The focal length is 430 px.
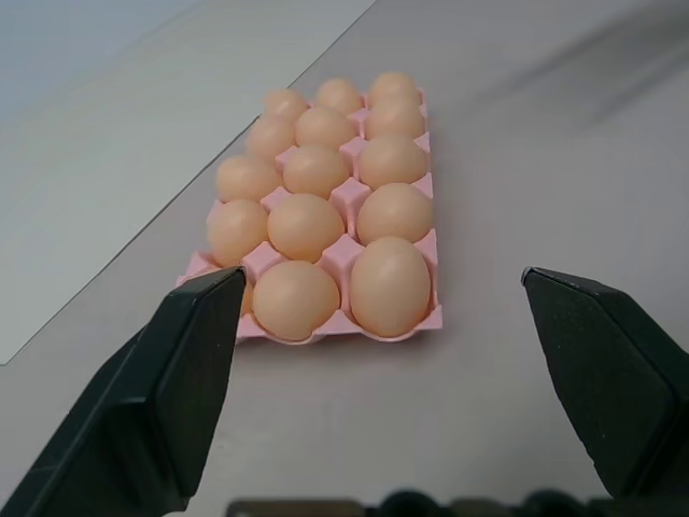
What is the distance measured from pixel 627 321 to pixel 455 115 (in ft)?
0.969

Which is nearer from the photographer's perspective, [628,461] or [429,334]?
[628,461]

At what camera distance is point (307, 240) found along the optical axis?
8.53 inches

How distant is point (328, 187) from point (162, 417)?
19.7 centimetres

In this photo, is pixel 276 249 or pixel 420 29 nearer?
pixel 276 249

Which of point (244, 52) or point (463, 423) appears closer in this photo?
point (463, 423)

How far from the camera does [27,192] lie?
0.405m

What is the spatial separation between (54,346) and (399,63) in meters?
0.385

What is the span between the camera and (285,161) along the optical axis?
10.86 inches

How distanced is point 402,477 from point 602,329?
0.389ft

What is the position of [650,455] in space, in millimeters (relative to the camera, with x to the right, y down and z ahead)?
(46, 29, 63)

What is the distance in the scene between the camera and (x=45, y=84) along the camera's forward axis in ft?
1.897

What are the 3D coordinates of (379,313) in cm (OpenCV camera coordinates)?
(1.5, 2.4, 19.0)

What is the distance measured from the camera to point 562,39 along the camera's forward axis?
380mm

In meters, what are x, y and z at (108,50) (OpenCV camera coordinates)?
(-0.365, -0.325, 0.646)

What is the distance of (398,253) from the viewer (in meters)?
0.198

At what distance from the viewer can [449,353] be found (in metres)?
0.198

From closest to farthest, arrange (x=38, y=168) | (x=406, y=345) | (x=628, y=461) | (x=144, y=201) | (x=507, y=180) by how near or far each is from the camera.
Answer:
1. (x=628, y=461)
2. (x=406, y=345)
3. (x=507, y=180)
4. (x=144, y=201)
5. (x=38, y=168)

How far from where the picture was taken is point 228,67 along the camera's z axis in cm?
52.4

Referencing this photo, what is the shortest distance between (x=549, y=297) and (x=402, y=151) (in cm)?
16.0

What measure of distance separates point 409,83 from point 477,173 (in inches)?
3.45

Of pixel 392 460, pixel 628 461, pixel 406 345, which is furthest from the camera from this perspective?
pixel 406 345

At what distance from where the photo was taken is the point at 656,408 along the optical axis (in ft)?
0.201
